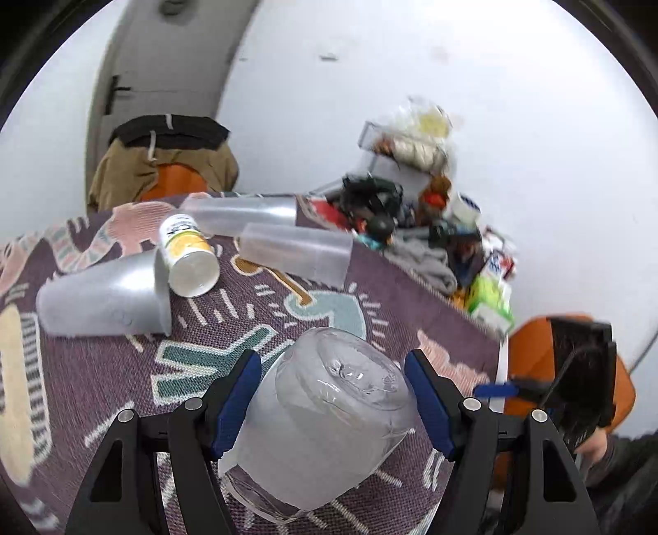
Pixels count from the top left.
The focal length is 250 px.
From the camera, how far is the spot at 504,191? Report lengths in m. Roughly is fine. 0.64 meters.
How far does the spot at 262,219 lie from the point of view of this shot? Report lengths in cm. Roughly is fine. 37 centimeters.
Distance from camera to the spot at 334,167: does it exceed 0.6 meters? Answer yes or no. Yes.
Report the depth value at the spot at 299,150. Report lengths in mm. 1051 millimeters.
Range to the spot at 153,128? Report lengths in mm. 630 millimeters.
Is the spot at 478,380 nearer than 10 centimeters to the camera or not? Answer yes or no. No.
